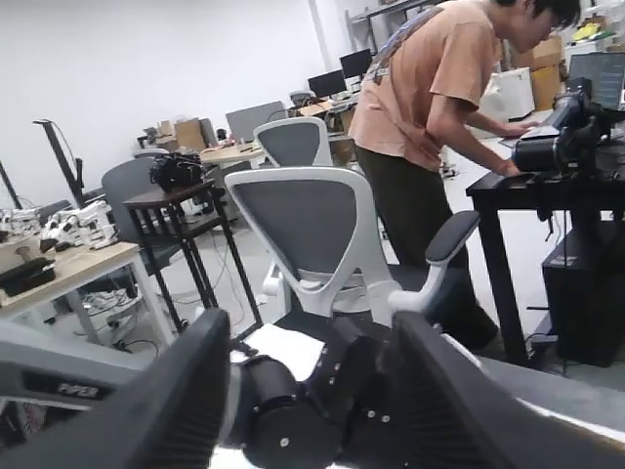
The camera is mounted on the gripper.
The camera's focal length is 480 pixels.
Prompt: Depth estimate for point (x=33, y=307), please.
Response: 160 cm.

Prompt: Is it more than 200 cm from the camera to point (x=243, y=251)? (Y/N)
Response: Y.

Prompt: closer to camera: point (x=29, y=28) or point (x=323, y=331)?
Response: Point (x=323, y=331).

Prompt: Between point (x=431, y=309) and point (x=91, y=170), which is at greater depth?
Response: Point (x=91, y=170).

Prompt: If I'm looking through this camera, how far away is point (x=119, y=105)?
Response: 442 cm.

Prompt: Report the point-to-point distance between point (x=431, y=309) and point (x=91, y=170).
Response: 375 cm.

